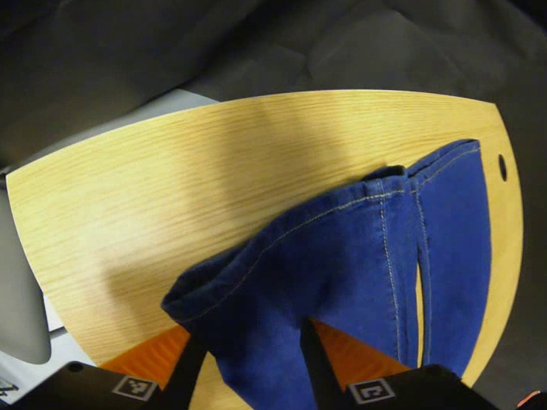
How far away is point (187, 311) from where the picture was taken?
0.397ft

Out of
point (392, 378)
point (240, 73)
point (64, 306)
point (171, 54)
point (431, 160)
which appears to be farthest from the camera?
point (240, 73)

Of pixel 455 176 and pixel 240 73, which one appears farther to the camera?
pixel 240 73

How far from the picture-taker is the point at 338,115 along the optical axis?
0.173m

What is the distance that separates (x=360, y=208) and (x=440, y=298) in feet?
0.593

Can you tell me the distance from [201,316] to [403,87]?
72.8 cm

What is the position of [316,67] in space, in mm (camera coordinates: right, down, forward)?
(140, -491, 664)

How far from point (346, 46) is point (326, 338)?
73.8 cm

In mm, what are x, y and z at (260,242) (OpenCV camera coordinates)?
(-8, 25, 145)

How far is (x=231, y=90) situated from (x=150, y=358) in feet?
3.081

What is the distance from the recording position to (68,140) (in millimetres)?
710

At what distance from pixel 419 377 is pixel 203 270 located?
126 millimetres

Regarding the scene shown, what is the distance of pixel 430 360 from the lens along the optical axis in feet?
0.750

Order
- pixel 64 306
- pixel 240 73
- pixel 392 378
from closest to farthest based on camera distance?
pixel 392 378 → pixel 64 306 → pixel 240 73

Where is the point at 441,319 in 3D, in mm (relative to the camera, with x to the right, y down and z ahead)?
(212, 155, 224)

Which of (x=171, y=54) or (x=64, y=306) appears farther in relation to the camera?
(x=171, y=54)

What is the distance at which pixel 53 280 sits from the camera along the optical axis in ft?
0.338

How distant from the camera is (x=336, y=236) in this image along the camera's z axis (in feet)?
0.546

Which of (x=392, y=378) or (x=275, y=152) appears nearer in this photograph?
(x=392, y=378)

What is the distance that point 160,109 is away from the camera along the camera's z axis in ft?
2.744

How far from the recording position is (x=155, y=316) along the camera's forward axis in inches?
4.98

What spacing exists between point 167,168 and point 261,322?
0.121 meters

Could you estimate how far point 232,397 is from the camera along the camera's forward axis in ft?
0.479
